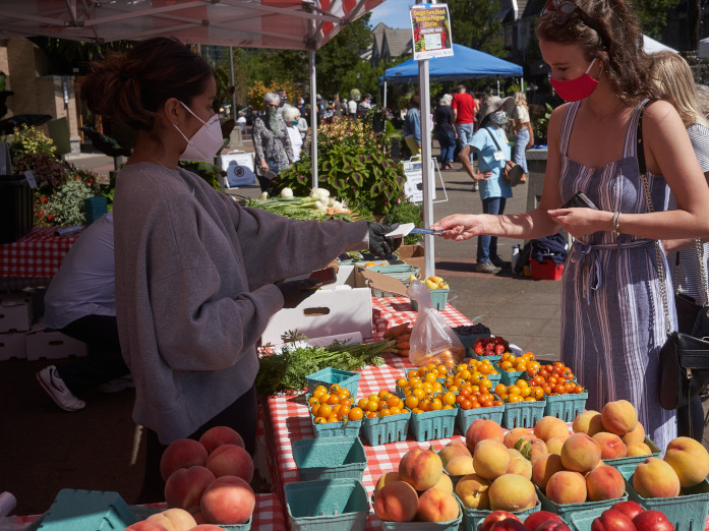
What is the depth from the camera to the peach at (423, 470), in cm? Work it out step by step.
Opposite edges: (398, 470), (442, 470)
Physical size parallel to the image plane ≈ 10.3 cm
Size in the image = 442 − 398 = 44 px
Focal length ≈ 740 px
Distance = focal length × physical size / size in the image = 740 × 10.3 / 44 = 173.2 cm
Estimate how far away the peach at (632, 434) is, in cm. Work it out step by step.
Opposite edges: (624, 443), (643, 427)
Physical size parallel to the image plane ≈ 6.6 cm
Size in the image = √((643 − 624)² + (443 − 427)²) = 25 px
Distance = focal length × physical size / size in the image = 740 × 6.6 / 25 = 195.4 cm
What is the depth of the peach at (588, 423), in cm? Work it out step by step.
Opposite edges: (572, 428), (604, 428)
Physical size parallel to the image plane ≈ 8.8 cm
Size in the image = 604 − 572 = 32 px
Distance = focal length × physical size / size in the image = 740 × 8.8 / 32 = 203.5 cm
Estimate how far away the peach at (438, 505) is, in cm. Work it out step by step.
Opposite edges: (416, 513), (459, 513)
Physical size parallel to the image plane ≈ 9.7 cm
Size in the image = 459 − 416 = 43 px
Distance = focal length × physical size / size in the image = 740 × 9.7 / 43 = 166.9 cm
